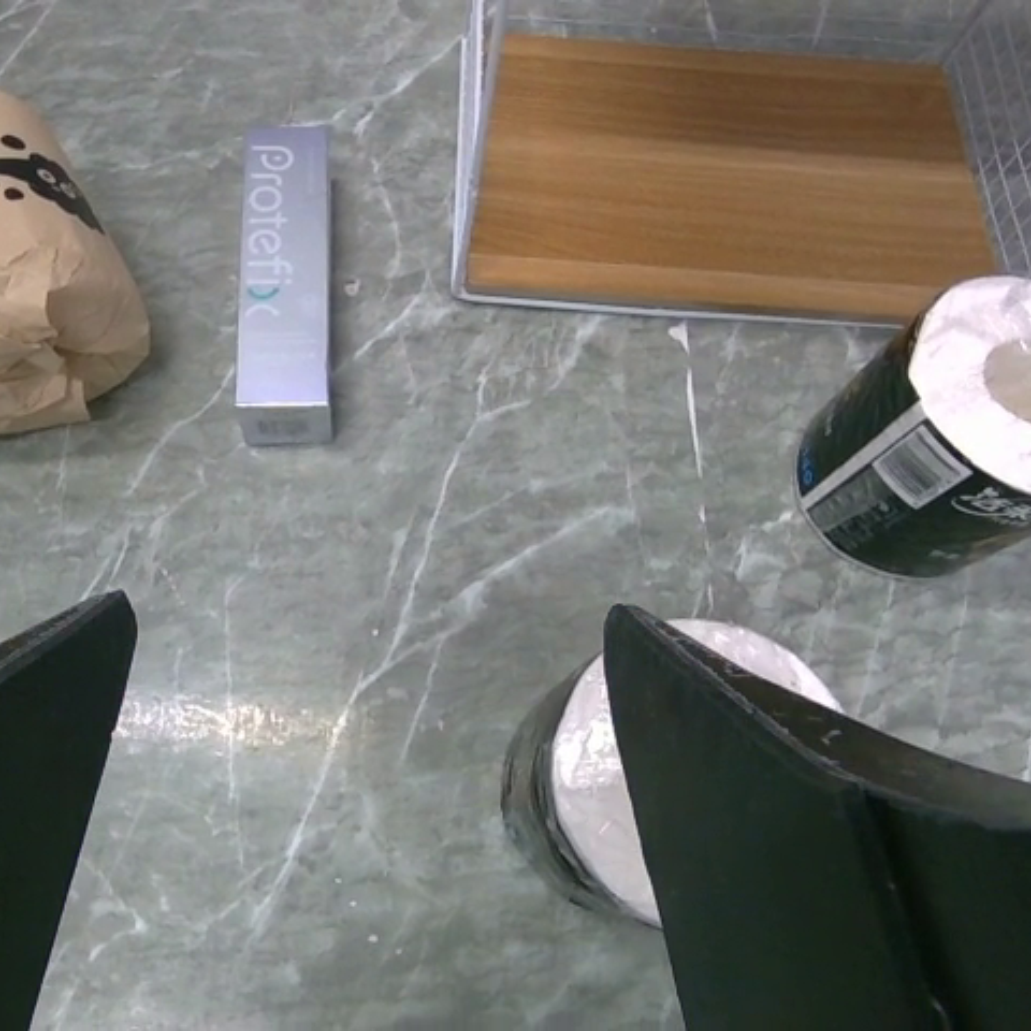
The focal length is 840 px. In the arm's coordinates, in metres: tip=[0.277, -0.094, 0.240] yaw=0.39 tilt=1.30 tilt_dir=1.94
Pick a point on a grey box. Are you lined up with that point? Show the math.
Grey box: at (284, 237)
Where the gripper would land if it went straight down: (350, 778)
Error right in the image ≈ -0.042 m
Error up in the image ≈ 0.251 m
Image right, in the arm's axes = (cos(yaw), sin(yaw)) = (cos(0.39), sin(0.39)) = (0.925, 0.380)
Image up, in the arm's axes = (-sin(yaw), cos(yaw)) = (-0.380, 0.925)
Move = error right × image right + error up × image up = -0.042 × (0.925, 0.380) + 0.251 × (-0.380, 0.925) = (-0.134, 0.216) m
Target = tip + move = (0.277, -0.094) + (-0.134, 0.216) = (0.143, 0.122) m
Length of the move = √((-0.134)² + 0.216²) = 0.254 m
Lined up (within 0.02 m)? 0.254 ≥ 0.02, so no
